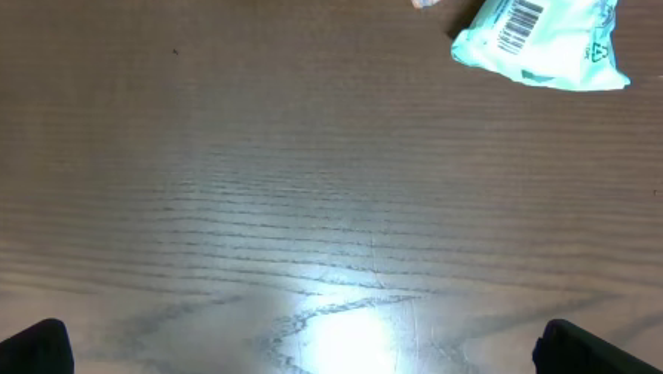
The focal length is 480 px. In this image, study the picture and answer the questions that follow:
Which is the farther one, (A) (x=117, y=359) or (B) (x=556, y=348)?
(A) (x=117, y=359)

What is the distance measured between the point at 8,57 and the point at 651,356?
0.416 m

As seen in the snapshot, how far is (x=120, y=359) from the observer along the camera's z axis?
296 mm

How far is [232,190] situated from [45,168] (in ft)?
0.351

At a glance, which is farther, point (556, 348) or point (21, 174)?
point (21, 174)

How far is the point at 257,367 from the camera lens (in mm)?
302

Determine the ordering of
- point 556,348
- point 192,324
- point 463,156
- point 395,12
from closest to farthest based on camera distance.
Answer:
1. point 556,348
2. point 395,12
3. point 463,156
4. point 192,324

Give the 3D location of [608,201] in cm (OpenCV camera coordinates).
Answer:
(15.7, 0.8, 28.3)

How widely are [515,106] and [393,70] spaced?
6.9cm

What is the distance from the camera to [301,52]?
253 mm

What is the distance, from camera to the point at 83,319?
28.8cm

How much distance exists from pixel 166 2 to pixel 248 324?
190 mm

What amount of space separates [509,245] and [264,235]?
142 millimetres

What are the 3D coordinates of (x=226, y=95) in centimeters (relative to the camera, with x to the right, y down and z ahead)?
(-5.7, -4.9, 25.7)

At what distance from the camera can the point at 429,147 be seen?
27.0 centimetres

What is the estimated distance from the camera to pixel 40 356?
0.086m

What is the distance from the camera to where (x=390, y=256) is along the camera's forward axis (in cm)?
28.6

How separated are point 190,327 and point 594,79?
257 mm

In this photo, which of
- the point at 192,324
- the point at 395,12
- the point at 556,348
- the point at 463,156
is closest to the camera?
the point at 556,348

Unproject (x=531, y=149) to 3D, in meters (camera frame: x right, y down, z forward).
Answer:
(0.110, -0.021, 0.273)

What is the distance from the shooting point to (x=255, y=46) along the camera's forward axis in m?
0.251

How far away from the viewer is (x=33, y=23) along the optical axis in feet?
0.791

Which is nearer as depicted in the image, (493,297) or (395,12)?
(395,12)
